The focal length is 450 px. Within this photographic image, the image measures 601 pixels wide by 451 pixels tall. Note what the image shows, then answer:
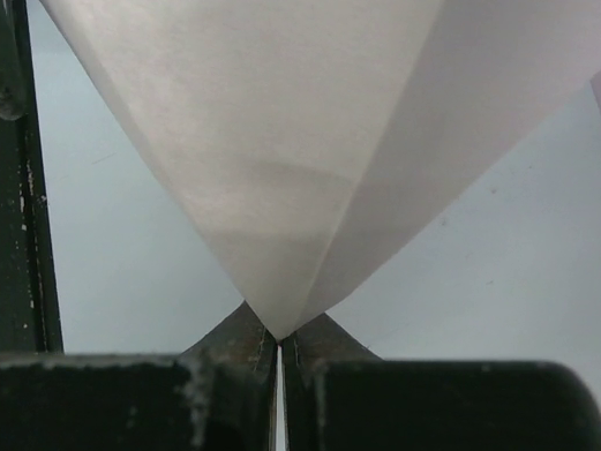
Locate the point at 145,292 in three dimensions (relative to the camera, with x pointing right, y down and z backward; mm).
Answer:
(-157, 68, -453)

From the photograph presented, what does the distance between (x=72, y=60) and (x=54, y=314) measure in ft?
0.902

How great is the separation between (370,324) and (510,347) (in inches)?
6.63

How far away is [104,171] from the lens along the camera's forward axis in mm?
469

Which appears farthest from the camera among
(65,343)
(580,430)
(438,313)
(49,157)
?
(438,313)

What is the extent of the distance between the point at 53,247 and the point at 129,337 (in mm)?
119

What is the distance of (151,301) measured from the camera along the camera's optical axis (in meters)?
0.452

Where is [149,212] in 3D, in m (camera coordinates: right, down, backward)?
(-0.159, -0.013, -0.470)

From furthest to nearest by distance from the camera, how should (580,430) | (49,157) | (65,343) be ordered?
1. (49,157)
2. (65,343)
3. (580,430)

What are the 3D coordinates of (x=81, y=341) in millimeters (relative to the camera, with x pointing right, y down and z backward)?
(-214, 114, -431)

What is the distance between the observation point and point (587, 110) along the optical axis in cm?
61.7

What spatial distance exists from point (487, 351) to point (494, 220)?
154 millimetres

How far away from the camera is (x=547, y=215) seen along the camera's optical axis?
56.9 centimetres

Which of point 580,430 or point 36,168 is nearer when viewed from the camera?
point 580,430

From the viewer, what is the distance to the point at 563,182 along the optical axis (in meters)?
0.584

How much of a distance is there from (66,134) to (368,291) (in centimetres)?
36.7

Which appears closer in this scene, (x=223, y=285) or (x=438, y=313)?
(x=223, y=285)

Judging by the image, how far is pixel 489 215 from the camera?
552mm

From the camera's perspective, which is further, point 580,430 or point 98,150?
point 98,150

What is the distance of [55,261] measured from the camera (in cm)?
44.1

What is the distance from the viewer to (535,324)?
0.532 metres

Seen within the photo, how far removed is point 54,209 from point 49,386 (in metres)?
0.480

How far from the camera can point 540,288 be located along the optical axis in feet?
1.782
